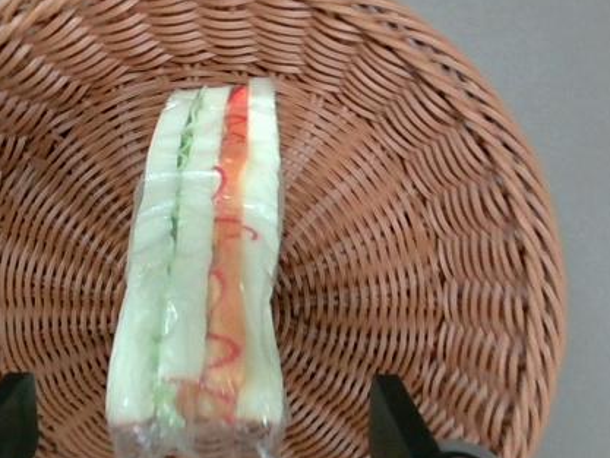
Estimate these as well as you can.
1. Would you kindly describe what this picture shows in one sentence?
A sandwich in clear plastic wrap lies in a round brown wicker basket on a grey surface, with the dark tips of a gripper visible at the bottom edge.
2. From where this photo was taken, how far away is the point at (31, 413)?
143 mm or so.
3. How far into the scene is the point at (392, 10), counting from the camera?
About 213 mm.
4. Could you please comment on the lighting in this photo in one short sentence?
The lighting is fairly bright and even.
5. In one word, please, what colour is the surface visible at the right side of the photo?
Grey
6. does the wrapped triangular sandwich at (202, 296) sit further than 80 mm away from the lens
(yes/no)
Yes.
